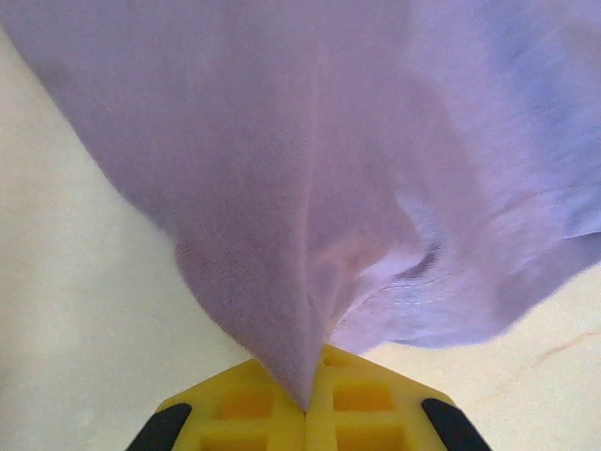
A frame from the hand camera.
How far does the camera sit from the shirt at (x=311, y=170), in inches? Estimated at 4.0in.
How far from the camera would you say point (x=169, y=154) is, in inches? Approximately 3.6in.
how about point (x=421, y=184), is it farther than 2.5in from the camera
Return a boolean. True
